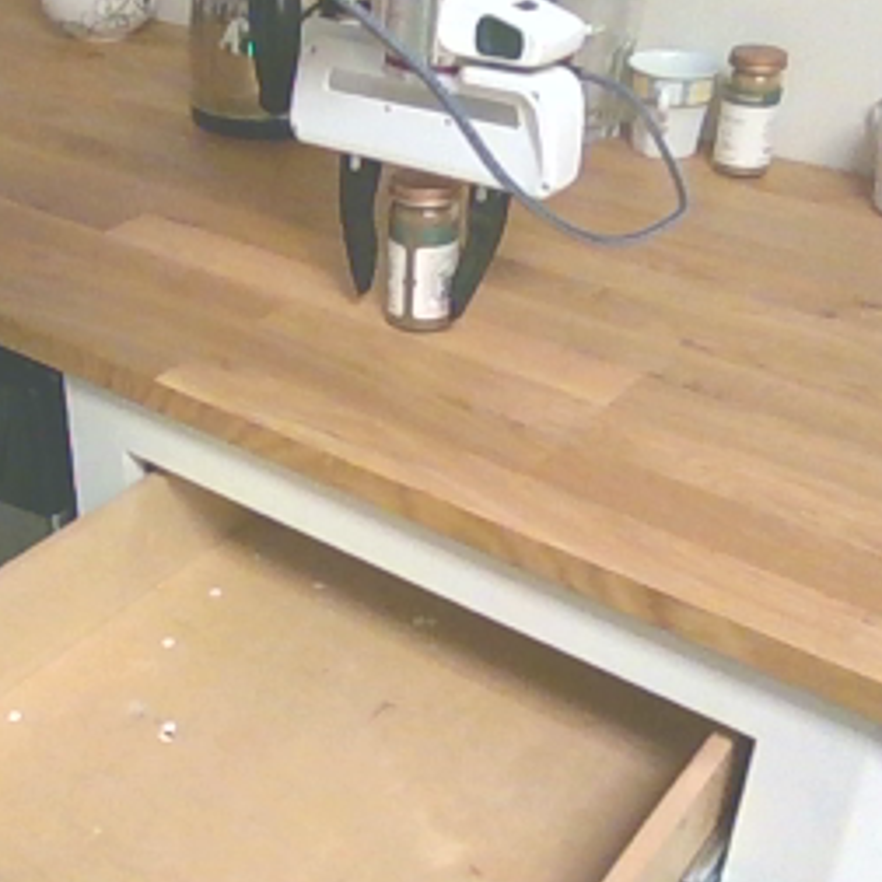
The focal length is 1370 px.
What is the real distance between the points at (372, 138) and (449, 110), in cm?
6.1
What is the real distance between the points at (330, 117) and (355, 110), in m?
0.020
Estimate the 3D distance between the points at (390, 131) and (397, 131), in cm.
0.5
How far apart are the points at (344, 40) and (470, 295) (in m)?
0.183
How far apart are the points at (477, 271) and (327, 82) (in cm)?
15.9
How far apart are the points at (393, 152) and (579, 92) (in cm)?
12.4
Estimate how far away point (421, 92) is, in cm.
85.6
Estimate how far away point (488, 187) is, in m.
0.856
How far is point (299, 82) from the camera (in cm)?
90.8
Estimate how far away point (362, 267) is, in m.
0.943
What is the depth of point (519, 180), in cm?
83.3
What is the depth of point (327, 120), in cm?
90.4
